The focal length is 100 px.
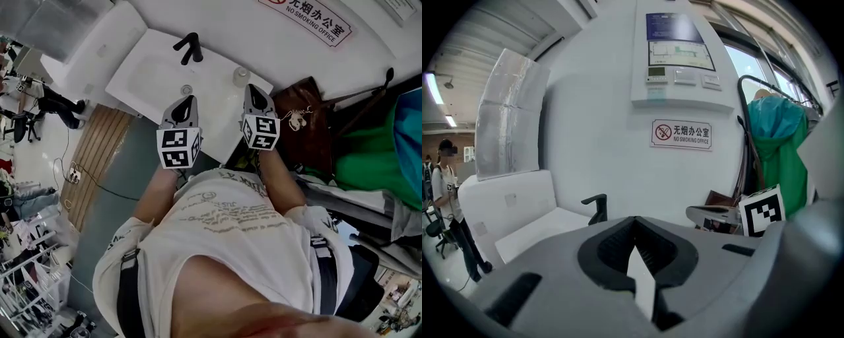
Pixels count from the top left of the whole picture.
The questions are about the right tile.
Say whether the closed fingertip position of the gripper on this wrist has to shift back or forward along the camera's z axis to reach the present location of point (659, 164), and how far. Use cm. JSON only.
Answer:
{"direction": "forward", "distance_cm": 28.4}

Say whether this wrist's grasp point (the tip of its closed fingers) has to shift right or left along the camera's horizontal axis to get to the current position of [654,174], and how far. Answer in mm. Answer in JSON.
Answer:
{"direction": "right", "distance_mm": 82}

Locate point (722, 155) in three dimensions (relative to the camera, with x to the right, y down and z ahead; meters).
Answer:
(0.365, -0.054, 0.326)

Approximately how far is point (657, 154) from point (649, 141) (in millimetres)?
63

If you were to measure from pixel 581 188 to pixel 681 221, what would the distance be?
1.698 ft

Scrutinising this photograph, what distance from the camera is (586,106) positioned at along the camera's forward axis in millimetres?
439

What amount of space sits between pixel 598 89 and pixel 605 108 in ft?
0.437

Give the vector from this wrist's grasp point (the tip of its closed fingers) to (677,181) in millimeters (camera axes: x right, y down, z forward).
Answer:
(172, -3, 272)

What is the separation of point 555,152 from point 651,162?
562 mm

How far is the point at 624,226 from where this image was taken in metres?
0.087

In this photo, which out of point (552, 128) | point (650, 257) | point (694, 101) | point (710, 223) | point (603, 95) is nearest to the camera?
point (650, 257)

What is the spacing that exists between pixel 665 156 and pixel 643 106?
0.754ft

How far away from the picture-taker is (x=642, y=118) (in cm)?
38.9

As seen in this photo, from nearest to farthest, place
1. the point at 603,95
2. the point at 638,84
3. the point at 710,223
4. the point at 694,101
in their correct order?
the point at 710,223 → the point at 694,101 → the point at 638,84 → the point at 603,95

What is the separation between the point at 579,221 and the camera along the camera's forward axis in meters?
0.426

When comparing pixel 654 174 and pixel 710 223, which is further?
pixel 654 174

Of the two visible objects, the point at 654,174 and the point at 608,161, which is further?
the point at 608,161

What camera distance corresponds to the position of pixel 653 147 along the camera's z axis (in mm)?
392

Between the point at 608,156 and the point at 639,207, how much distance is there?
0.874 ft

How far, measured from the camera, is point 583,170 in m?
0.475

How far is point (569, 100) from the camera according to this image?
460 millimetres

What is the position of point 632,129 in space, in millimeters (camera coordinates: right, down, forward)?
(-5, -168, 404)

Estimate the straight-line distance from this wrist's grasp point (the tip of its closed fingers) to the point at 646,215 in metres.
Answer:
0.358

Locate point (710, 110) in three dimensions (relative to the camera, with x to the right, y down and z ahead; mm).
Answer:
(321, -242, 317)

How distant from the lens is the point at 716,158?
1.095ft

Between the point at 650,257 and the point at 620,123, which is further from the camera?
the point at 620,123

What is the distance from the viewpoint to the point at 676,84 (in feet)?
0.972
